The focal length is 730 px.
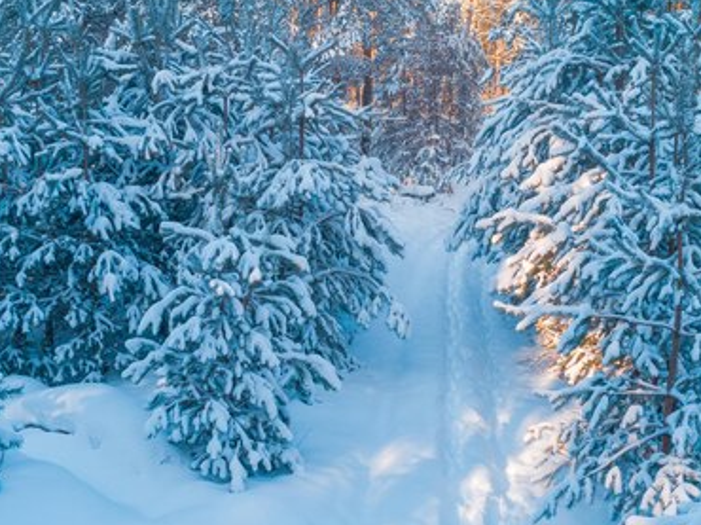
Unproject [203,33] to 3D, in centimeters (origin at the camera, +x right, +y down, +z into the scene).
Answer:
(-234, -367, 1162)

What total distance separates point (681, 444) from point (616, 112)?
372cm

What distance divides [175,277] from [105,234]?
6.17ft

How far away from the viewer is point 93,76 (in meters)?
11.5

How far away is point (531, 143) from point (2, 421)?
7.63m

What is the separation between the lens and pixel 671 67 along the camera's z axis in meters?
9.19

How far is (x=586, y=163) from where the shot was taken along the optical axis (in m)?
9.48

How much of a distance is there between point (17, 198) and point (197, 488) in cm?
487

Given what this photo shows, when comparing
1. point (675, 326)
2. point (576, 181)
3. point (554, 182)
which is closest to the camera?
point (675, 326)

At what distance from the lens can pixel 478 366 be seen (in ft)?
41.5

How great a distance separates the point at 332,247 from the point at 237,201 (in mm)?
1805

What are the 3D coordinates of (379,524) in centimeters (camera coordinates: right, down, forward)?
(33, 288, 834)

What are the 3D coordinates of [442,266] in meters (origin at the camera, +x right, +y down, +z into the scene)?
(2.37, 0.08, 18.85)

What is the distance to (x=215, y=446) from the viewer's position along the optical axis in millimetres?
8485

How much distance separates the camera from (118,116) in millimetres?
11035

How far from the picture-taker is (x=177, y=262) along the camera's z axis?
37.1 ft

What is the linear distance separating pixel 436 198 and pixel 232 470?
19249 mm

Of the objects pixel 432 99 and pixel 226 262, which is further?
pixel 432 99

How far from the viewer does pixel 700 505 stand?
13.4 ft

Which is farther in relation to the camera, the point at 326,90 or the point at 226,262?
the point at 326,90

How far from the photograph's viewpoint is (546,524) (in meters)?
8.37

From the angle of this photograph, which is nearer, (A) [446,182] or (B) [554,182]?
(B) [554,182]

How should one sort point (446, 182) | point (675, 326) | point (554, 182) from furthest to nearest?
point (446, 182), point (554, 182), point (675, 326)
